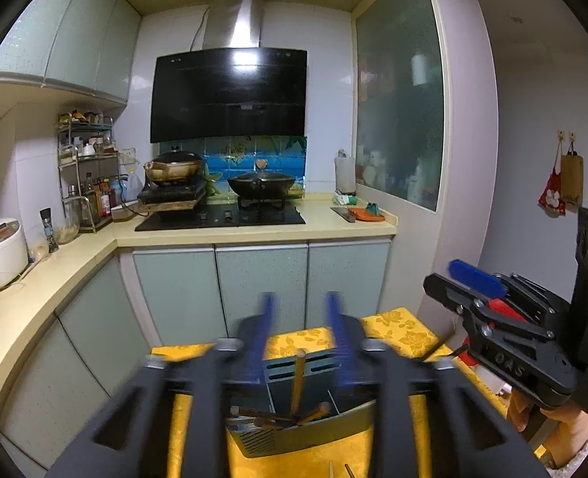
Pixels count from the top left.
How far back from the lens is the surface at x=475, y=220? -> The depth is 28.2 inches.
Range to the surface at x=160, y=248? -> Looks like 32.4 inches.
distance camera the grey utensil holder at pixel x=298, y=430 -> The depth is 8.5 inches.
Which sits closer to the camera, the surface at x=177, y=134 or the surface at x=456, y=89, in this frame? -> That would be the surface at x=456, y=89.
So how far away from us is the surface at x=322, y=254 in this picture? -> 37.3 inches.
